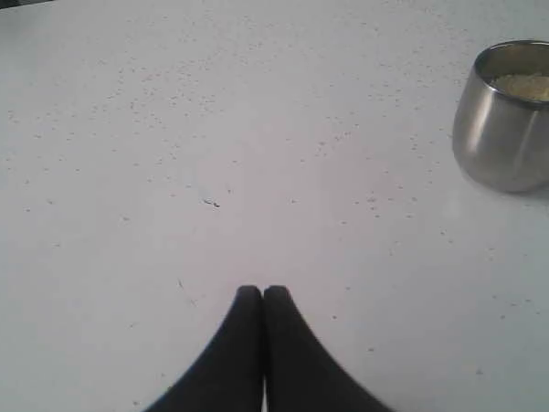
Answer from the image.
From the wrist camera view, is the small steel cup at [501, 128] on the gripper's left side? No.
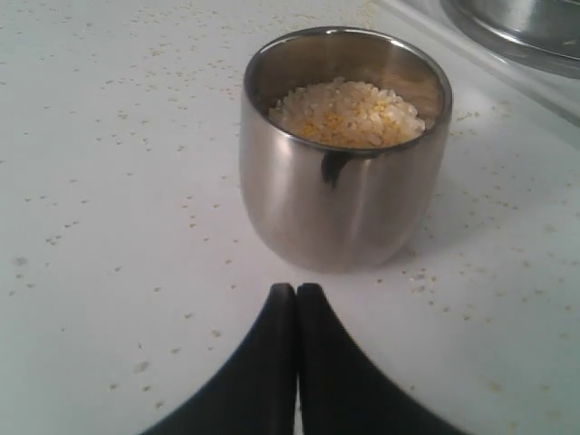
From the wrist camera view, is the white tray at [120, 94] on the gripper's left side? Yes.
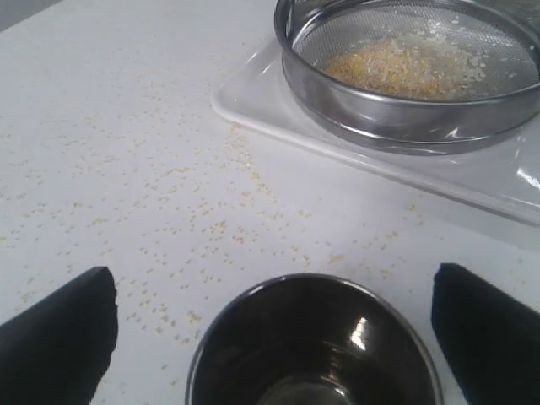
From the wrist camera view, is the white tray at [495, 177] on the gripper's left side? No.
